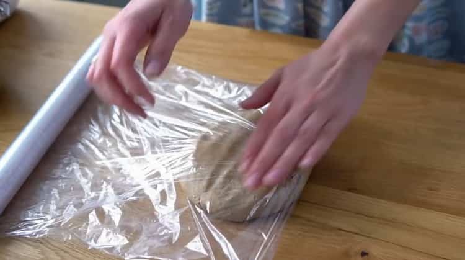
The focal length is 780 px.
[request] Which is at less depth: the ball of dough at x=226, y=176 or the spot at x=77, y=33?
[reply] In the comparison between the ball of dough at x=226, y=176 and the spot at x=77, y=33, the closer to the camera is the ball of dough at x=226, y=176.
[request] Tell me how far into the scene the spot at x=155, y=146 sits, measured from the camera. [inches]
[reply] The spot at x=155, y=146 appears at a camera distance of 33.6 in.
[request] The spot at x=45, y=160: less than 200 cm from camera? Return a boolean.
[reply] true
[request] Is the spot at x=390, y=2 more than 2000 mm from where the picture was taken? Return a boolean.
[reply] false
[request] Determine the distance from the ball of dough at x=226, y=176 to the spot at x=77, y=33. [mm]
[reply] The vector from the ball of dough at x=226, y=176 to the spot at x=77, y=33 has a length of 334 mm.
